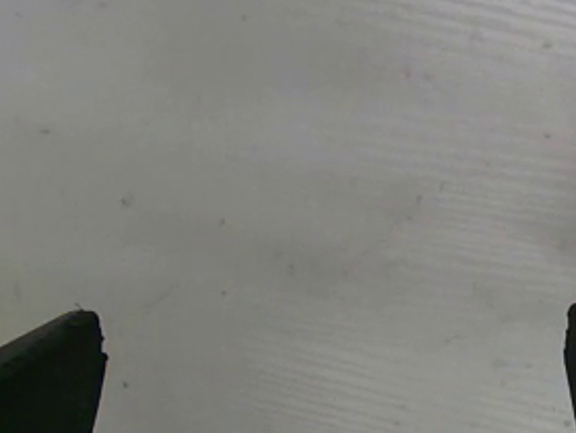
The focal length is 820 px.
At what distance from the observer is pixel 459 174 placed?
26.1 centimetres

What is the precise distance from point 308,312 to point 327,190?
1.65 inches

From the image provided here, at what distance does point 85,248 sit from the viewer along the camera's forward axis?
11.08 inches

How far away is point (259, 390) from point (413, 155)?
0.10 m

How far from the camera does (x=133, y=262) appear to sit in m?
0.28

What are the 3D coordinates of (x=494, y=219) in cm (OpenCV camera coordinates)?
(6.8, 0.1, 26.2)

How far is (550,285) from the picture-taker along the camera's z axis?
263 millimetres

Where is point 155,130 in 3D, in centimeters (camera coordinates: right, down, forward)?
(-4.3, -2.8, 27.2)

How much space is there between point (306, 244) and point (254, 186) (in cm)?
2.5

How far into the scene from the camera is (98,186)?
0.910ft

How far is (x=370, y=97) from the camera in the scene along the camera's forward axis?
0.26 m

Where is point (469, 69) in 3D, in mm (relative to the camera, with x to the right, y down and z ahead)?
(58, -47, 255)

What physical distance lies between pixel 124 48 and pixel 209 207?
0.06m

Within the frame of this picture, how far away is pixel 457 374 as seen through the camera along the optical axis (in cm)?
27.2

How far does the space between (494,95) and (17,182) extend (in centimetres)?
16.0

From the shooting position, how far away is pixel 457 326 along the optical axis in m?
0.27

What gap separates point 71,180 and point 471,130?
13.3cm

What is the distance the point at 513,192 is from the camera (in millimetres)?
260
